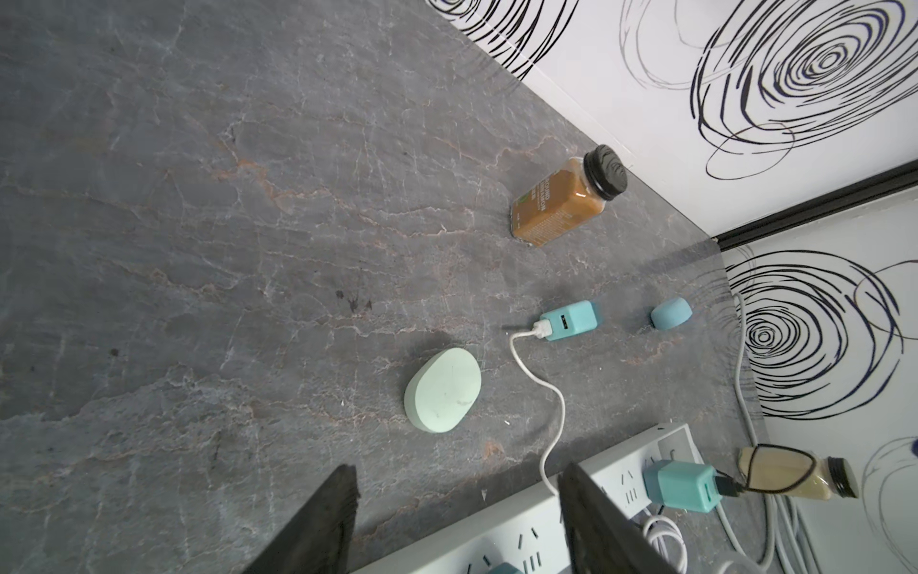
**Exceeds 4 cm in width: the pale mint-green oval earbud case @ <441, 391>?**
Yes.

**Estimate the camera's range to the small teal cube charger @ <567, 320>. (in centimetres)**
29.5 cm.

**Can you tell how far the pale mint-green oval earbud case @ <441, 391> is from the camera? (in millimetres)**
213 mm.

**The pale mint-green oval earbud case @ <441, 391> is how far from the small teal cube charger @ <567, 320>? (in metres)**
0.144 m.

